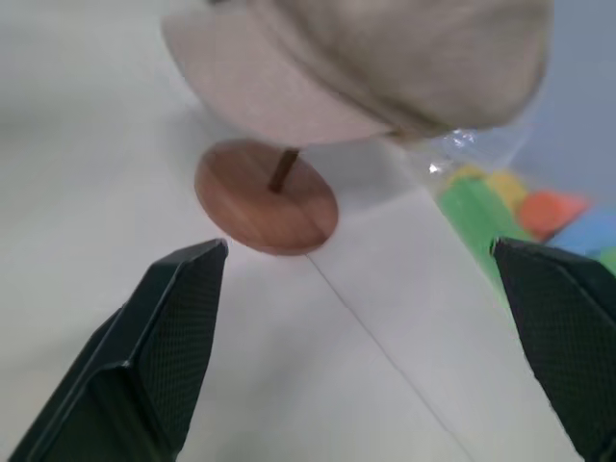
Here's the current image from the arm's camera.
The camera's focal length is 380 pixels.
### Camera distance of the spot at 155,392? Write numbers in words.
Six centimetres

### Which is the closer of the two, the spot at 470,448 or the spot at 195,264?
The spot at 195,264

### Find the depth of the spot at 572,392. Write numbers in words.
Seven centimetres

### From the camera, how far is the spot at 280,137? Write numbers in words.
Twenty-two centimetres

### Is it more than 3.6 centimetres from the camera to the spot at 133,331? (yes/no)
Yes

